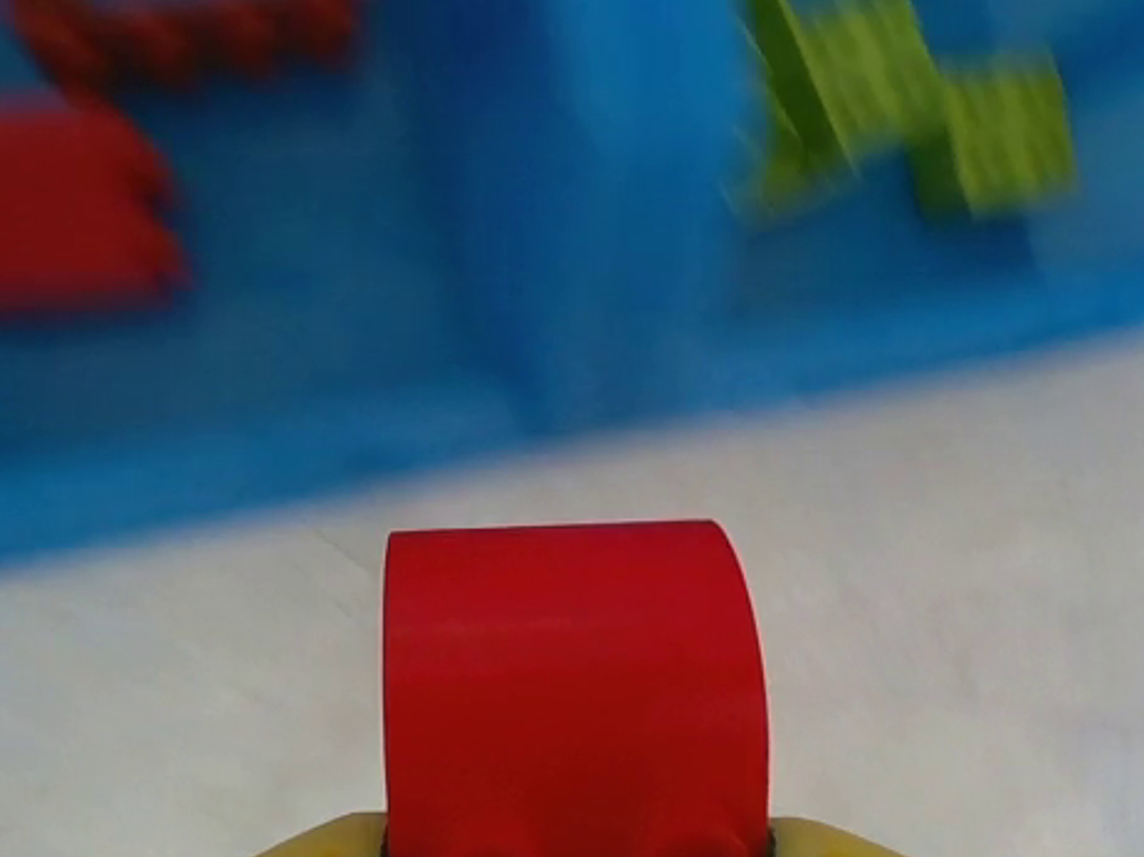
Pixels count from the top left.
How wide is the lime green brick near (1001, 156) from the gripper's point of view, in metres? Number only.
0.037
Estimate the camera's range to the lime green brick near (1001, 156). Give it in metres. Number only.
0.227
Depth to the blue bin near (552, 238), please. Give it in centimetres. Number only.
14.2
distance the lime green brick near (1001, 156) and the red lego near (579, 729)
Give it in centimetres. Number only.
20.6
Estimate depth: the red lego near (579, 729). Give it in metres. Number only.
0.079
